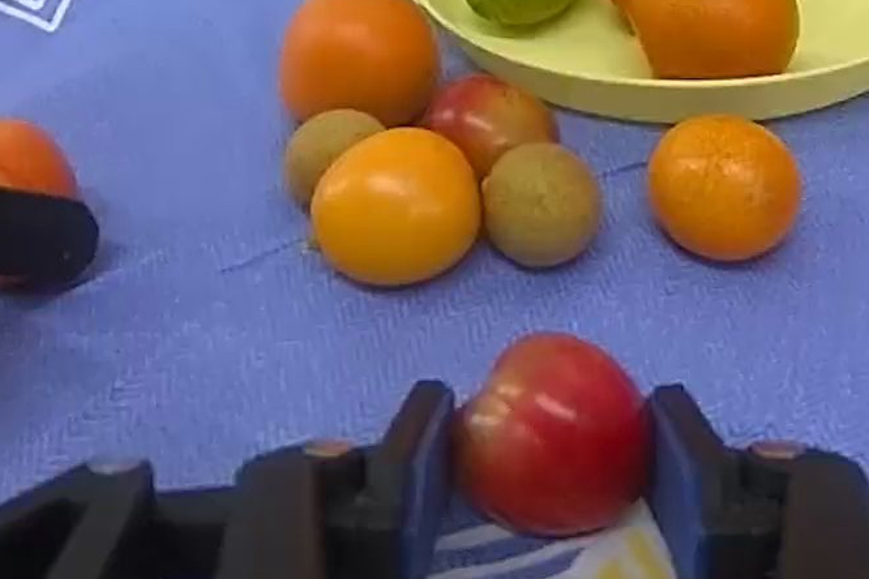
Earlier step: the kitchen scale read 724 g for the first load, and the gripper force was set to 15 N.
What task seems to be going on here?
A gripper is picking up or moving a piece of fruit.
Would the small orange at [726, 187] go between two walls 19 millimetres apart? Return a boolean.
false
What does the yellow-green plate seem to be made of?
Plastic
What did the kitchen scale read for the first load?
The kitchen scale read 724 g for the first load.
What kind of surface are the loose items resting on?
A blue cloth
